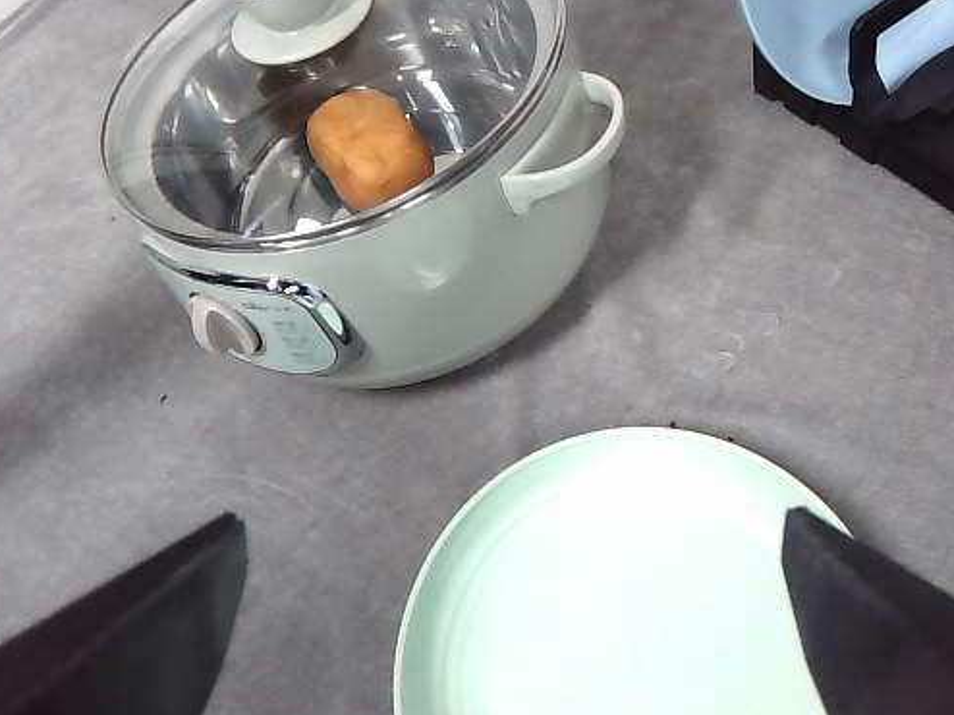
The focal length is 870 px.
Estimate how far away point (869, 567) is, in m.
0.11
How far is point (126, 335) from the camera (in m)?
0.56
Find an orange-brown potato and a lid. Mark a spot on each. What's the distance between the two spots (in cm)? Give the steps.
Orange-brown potato: pixel (367, 147), depth ≈ 45.4 cm
Lid: pixel (431, 8), depth ≈ 50.8 cm
Offset across the image ≈ 9.6 cm
Depth offset = 50.8 - 45.4 = 5.4 cm
Straight-line distance = √(offset across the image² + depth offset²) = √(9.6² + 5.4²) = 11.0 cm
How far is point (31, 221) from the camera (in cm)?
64.9
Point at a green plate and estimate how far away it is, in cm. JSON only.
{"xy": [599, 646], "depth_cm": 37.0}
